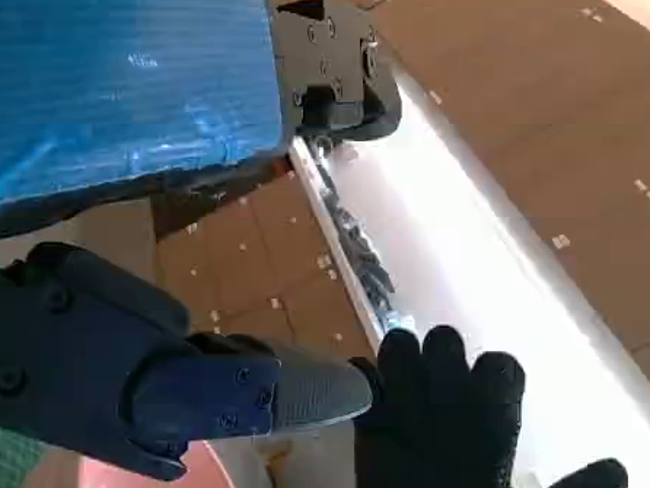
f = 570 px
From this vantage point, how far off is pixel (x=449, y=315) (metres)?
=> 2.41 metres.
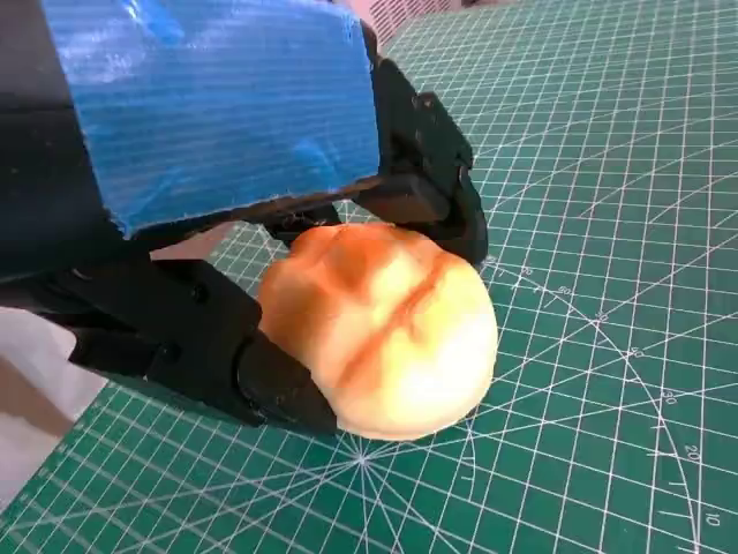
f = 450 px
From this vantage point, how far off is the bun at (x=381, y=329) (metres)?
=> 0.12 metres.
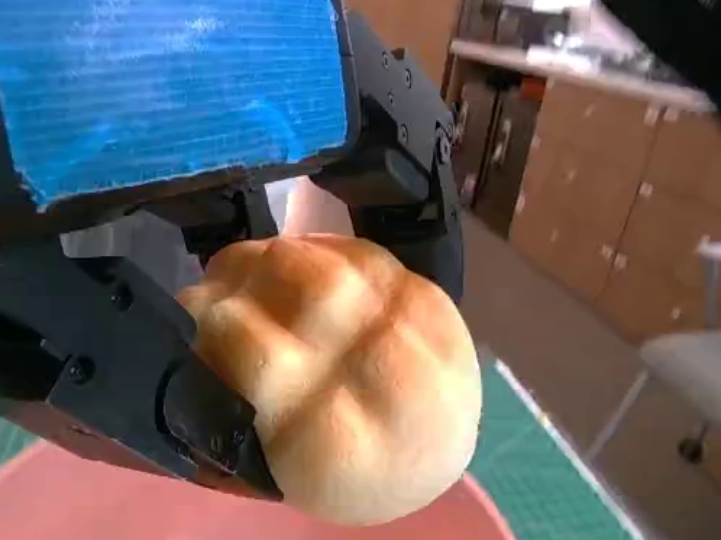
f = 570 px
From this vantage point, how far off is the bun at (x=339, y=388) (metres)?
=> 0.12 metres.
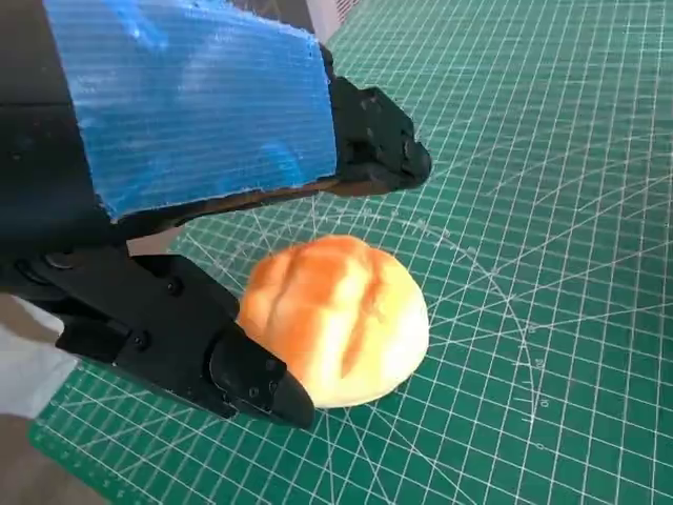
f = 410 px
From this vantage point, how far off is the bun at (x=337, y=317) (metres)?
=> 0.15 metres.
